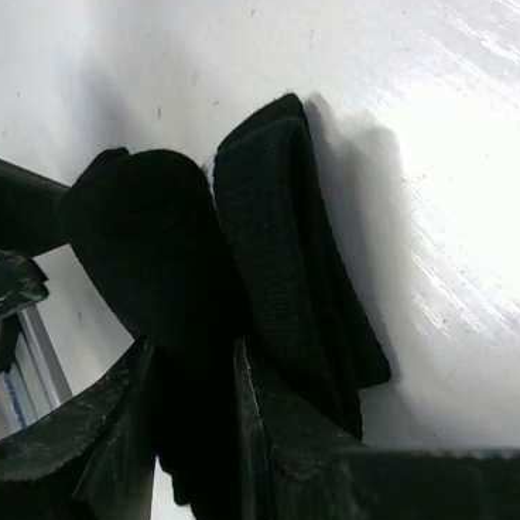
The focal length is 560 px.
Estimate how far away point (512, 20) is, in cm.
8.8
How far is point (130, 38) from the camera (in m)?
0.183
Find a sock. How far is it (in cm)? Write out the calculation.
Position in the image: (312, 327)
Opposite edges: (247, 292), (340, 260)
Size in the image = √((340 − 247)² + (292 − 260)²) = 98 px
Actual size ≈ 2.2 cm
Depth = focal length × actual size / size in the image = 560 × 2.2 / 98 = 12.6 cm
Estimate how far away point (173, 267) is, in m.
0.132
